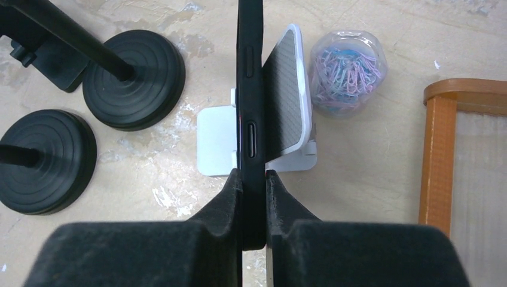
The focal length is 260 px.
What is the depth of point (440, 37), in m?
0.241
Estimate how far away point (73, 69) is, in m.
0.289
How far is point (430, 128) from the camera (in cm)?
20.4
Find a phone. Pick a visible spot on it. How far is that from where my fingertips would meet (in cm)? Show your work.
Where the fingertips would meet: pixel (255, 174), depth ≈ 15.0 cm
Phone: pixel (249, 86), depth ≈ 12.6 cm
Forward = object depth − fingertip depth = 12.6 − 15.0 = -2.4 cm
Right of the fingertips ≈ -0.3 cm
Down from the fingertips ≈ -4.5 cm
Distance = √(forward² + right² + down²) = √((-2.4)² + (-0.3)² + (-4.5)²) = 5.1 cm
